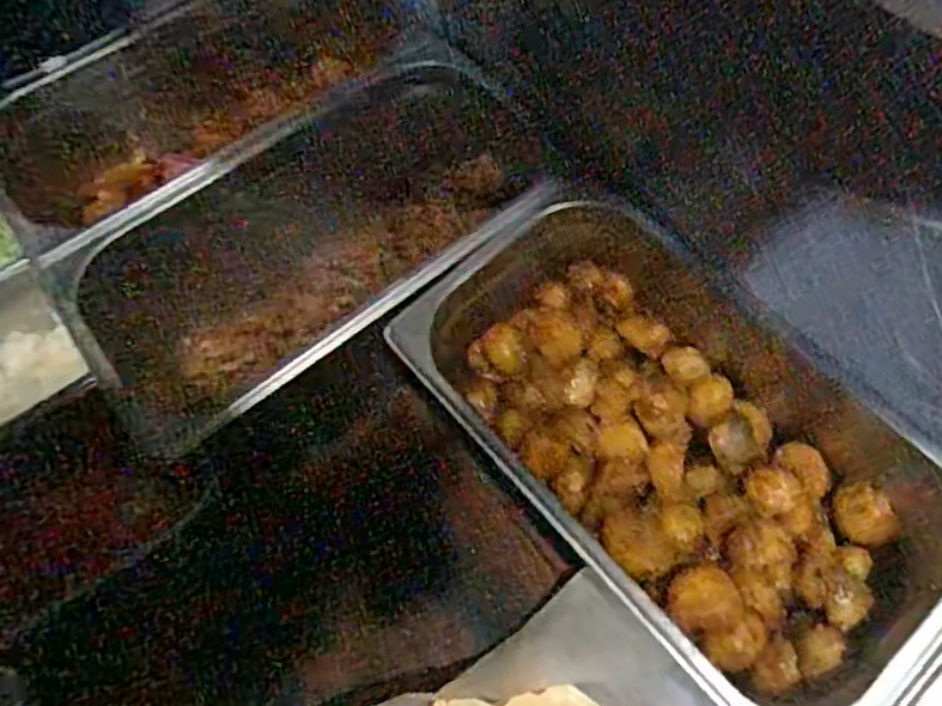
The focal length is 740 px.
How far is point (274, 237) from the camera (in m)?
0.461
